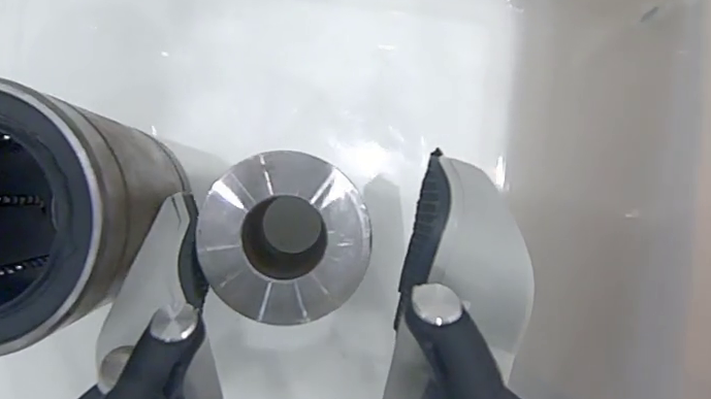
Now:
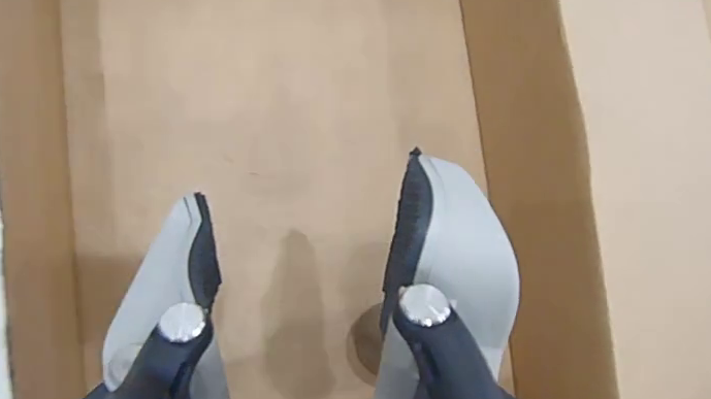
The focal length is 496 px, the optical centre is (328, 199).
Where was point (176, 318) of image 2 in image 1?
on the gripper
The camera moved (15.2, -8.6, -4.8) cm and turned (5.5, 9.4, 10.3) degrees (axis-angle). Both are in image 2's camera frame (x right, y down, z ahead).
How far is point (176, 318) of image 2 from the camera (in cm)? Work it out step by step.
In image 1: it moves with the camera, so can't triangulate
Depth by eye: about 8.9 cm
